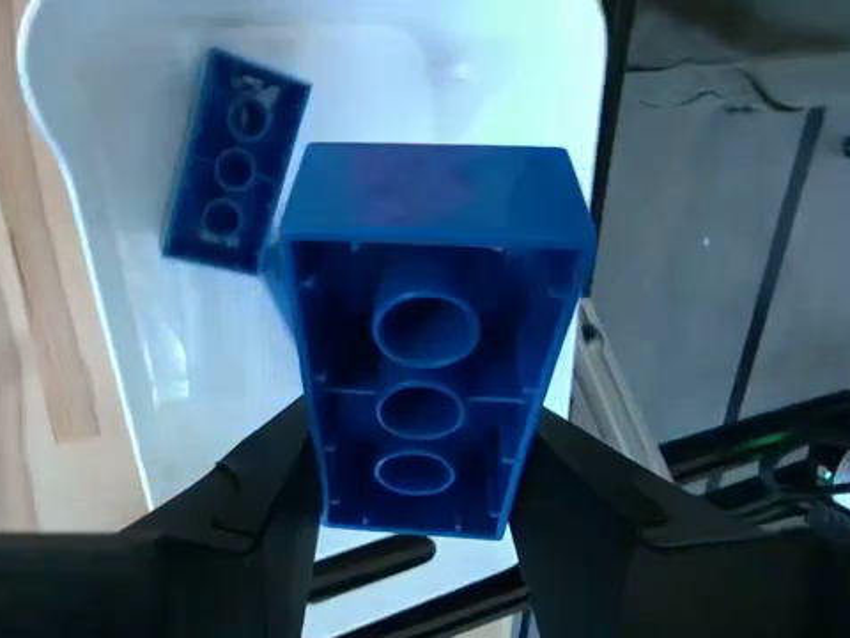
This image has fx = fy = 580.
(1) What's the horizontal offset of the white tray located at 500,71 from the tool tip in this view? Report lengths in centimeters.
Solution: Roughly 3.8 cm right for the white tray located at 500,71.
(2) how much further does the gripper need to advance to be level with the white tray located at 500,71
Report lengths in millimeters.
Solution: Estimated 117 mm.
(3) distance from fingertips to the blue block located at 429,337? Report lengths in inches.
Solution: Something like 1.6 in.
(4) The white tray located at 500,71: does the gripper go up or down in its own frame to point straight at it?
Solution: In the gripper's frame, pointing straight at the white tray located at 500,71 requires the gripper to move up.
